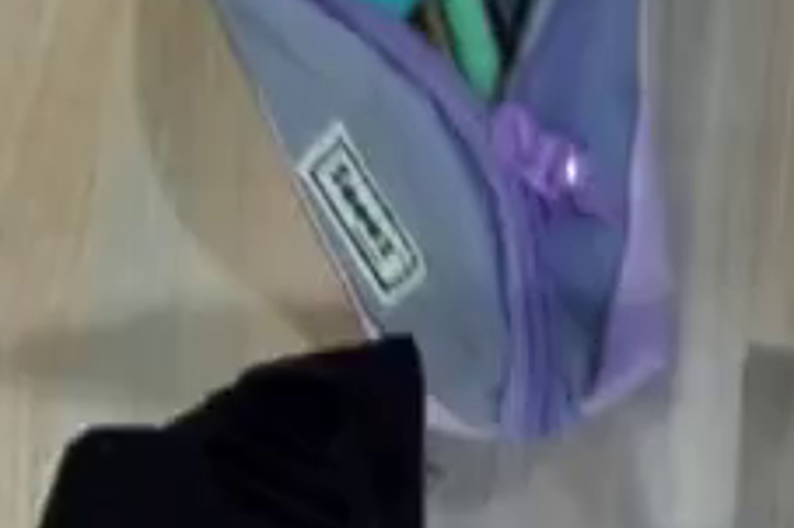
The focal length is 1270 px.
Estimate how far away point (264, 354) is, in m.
0.33
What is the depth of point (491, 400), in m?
0.29
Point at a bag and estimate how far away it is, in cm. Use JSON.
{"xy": [484, 201], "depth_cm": 25.2}
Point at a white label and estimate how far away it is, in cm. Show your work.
Position in the image: (337, 180)
Edges: (316, 145), (408, 294)
Size in the image = √((408 − 316)² + (294 − 145)²) = 175 px
True size ≈ 4.0 cm
Depth = focal length × true size / size in the image = 1270 × 4.0 / 175 = 29.0 cm
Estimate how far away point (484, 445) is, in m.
0.33
